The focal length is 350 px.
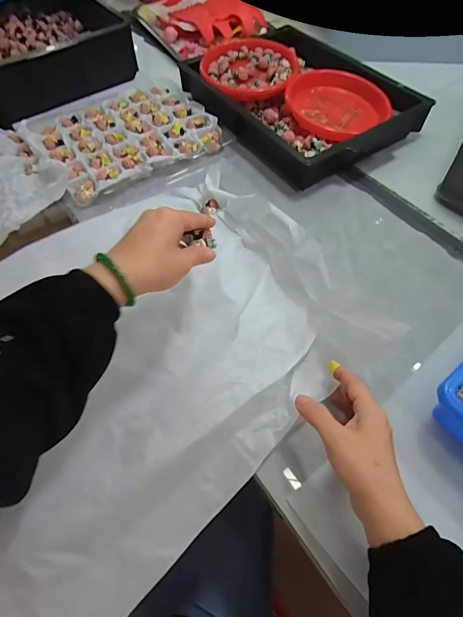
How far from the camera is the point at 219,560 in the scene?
1.536 ft

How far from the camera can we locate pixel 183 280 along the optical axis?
42.8 cm

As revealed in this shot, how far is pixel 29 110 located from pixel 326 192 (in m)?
0.578

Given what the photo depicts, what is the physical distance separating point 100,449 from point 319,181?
1.642ft

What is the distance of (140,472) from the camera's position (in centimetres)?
32.4

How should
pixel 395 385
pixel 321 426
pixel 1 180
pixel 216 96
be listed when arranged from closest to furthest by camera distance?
pixel 321 426, pixel 395 385, pixel 1 180, pixel 216 96

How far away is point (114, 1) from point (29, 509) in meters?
1.329

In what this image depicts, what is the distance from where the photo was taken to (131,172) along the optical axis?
568 millimetres

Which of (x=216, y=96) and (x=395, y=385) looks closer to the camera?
(x=395, y=385)

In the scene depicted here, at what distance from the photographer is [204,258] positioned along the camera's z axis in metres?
0.342

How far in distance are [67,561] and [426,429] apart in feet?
1.151

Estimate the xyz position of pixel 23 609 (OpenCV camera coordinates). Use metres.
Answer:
(-0.164, 0.238, 0.280)

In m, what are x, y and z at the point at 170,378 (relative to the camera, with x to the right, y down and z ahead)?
(-0.063, 0.073, 0.366)

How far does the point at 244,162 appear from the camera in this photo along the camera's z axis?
0.611 meters

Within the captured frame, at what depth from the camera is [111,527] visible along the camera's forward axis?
312 millimetres

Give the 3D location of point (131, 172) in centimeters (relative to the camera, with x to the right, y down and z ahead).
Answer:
(-16.0, -21.8, 56.9)

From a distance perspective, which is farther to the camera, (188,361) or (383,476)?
(188,361)

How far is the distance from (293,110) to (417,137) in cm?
22.9

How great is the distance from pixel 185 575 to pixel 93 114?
753 mm

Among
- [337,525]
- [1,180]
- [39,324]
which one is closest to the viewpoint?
[39,324]

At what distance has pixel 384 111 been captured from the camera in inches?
24.01

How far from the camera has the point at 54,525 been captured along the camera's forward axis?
301 mm

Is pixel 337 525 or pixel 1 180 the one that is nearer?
pixel 337 525
